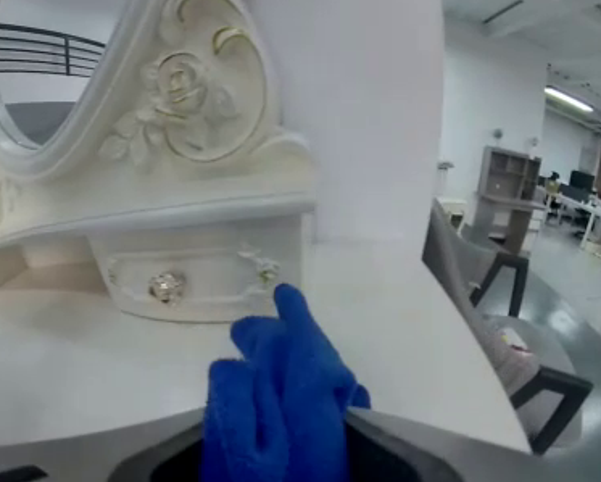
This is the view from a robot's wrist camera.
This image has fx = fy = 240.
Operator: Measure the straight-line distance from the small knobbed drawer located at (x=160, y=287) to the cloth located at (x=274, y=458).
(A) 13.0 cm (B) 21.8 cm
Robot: (A)
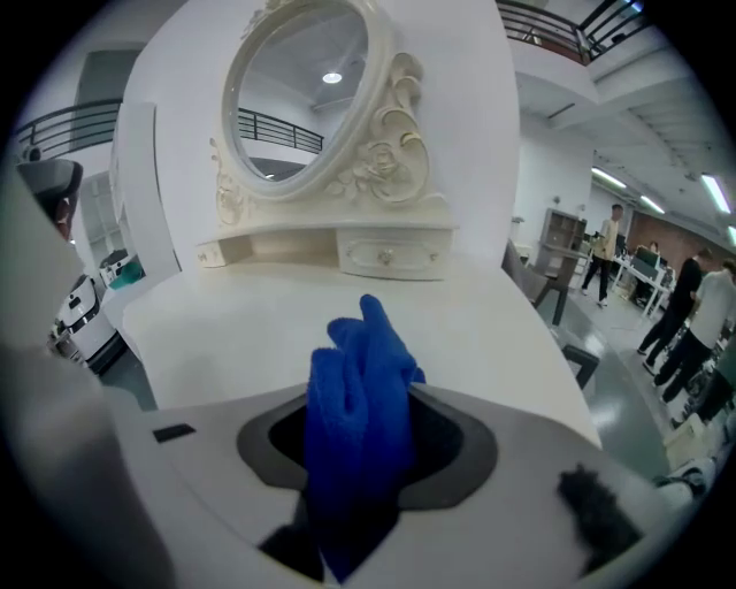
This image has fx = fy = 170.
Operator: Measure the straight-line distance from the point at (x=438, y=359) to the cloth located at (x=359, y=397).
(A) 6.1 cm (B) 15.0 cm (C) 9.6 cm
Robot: (C)
